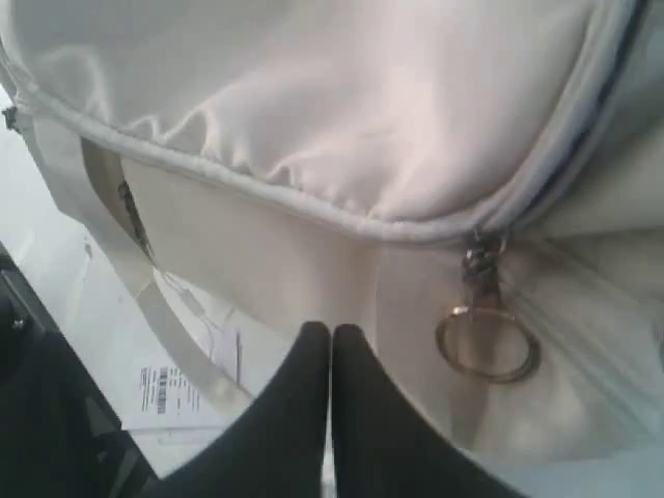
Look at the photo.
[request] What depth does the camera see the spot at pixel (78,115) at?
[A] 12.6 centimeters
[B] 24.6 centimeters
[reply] [B]
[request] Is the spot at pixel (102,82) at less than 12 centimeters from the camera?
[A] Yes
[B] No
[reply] [B]
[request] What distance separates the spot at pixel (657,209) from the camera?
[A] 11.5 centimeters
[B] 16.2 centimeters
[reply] [A]
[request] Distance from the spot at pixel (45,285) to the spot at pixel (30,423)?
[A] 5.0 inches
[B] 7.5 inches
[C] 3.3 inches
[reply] [A]
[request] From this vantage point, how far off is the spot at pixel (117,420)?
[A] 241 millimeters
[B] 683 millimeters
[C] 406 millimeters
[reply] [C]
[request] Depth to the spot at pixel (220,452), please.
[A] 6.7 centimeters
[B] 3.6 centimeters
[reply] [A]
